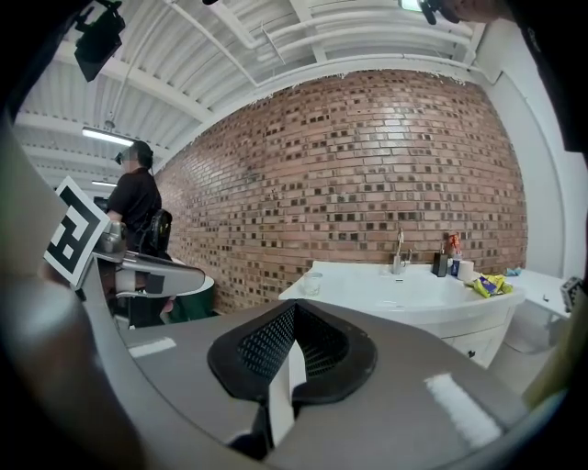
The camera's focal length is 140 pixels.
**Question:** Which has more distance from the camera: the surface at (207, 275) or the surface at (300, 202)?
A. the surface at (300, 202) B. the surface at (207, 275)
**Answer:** B

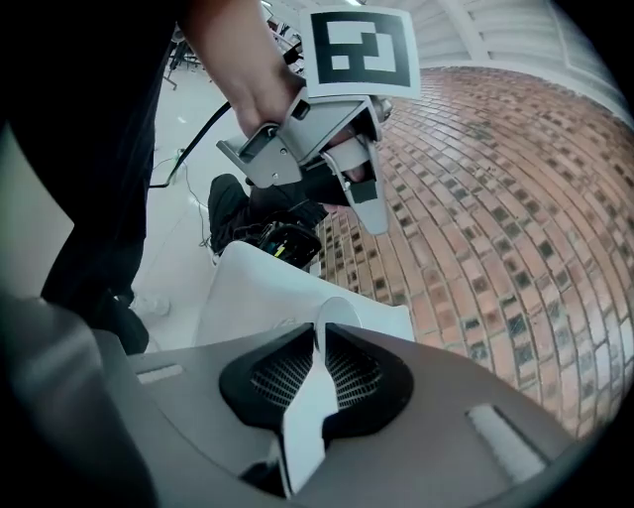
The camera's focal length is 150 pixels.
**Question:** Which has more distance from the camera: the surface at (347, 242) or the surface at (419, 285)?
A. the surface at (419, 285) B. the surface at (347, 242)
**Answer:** B

